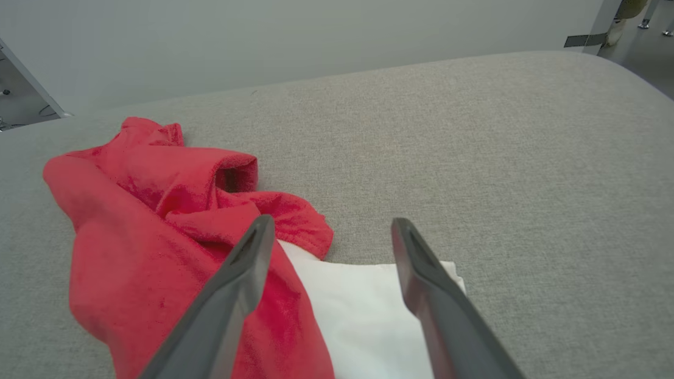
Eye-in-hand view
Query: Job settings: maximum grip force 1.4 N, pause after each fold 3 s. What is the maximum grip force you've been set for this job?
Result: 1.4 N
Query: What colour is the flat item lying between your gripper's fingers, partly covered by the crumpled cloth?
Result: White
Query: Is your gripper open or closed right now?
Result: It's open
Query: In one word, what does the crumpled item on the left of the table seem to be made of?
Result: Fabric
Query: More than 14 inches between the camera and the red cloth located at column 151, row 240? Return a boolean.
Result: false
